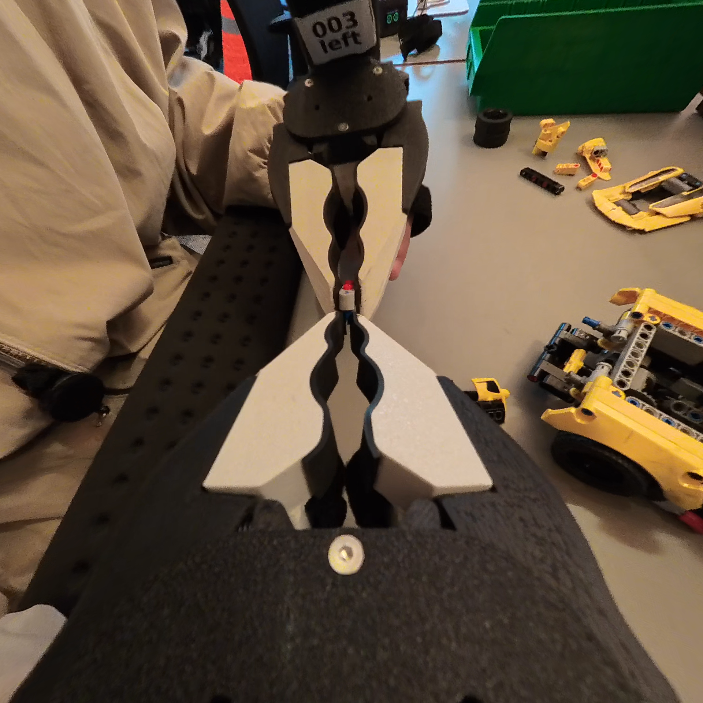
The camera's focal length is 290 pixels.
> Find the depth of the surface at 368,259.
14.7 centimetres
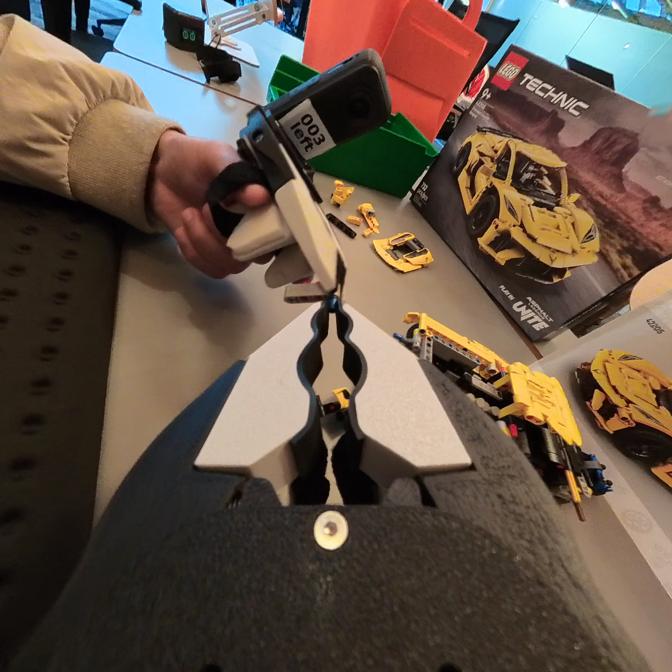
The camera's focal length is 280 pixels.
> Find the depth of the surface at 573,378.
32.3 centimetres
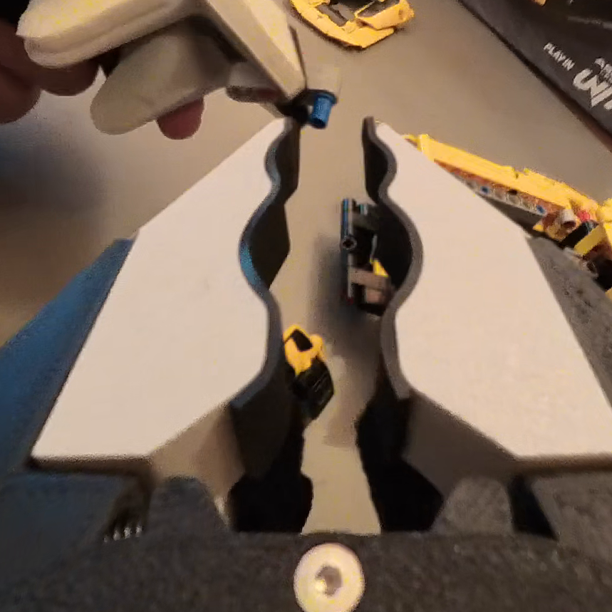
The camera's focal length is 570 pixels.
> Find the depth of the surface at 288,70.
13.4 centimetres
